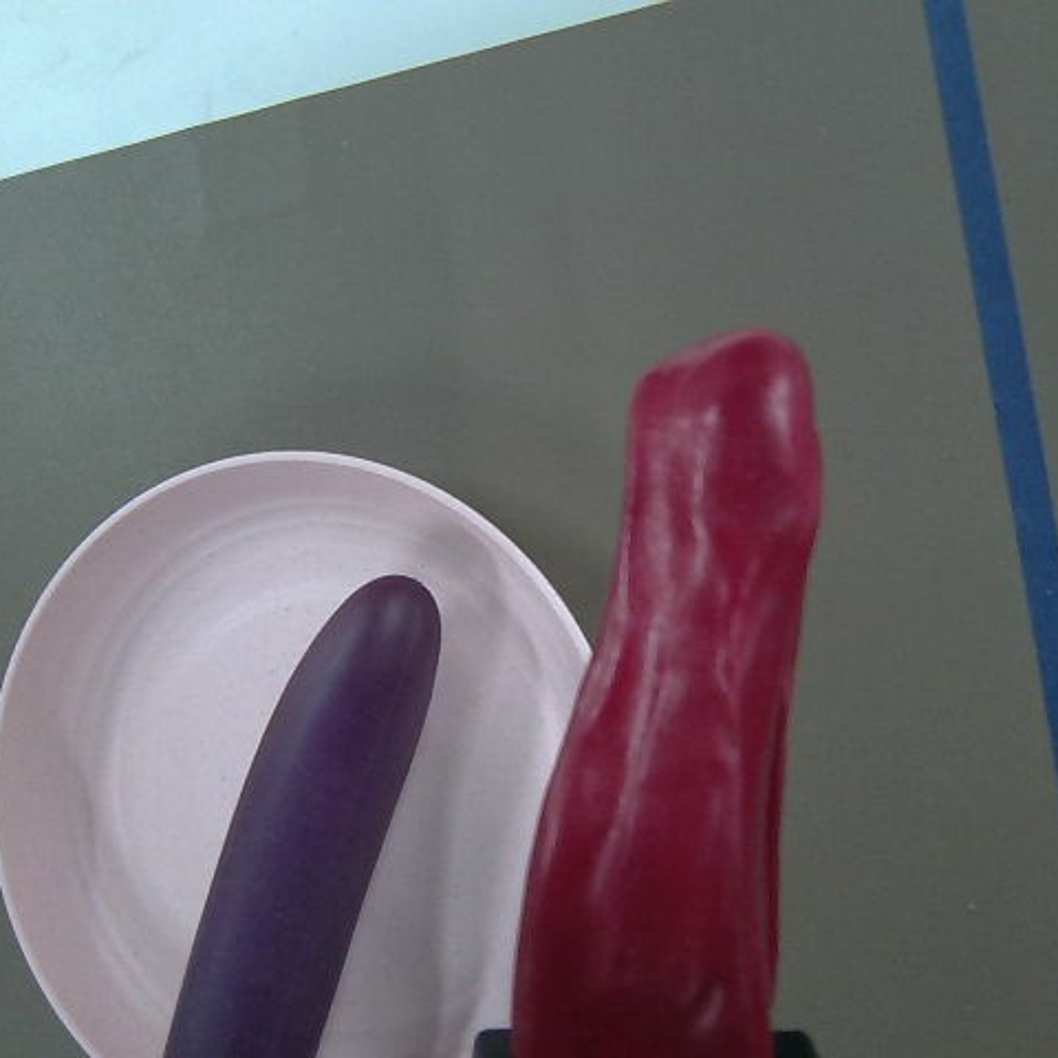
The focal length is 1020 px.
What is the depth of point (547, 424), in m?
0.303
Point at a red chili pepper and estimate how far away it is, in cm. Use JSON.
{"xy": [646, 957], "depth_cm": 12.6}
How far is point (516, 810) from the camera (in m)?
0.296
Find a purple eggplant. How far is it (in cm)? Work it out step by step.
Position in the image: (338, 743)
Opposite edges: (239, 802), (379, 847)
Size in the image = sqrt((379 - 239)^2 + (847 - 802)^2) = 147 px
Real size ≈ 4.0 cm
Depth = focal length * real size / size in the image = 1020 * 4.0 / 147 = 27.8 cm
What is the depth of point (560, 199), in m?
0.303
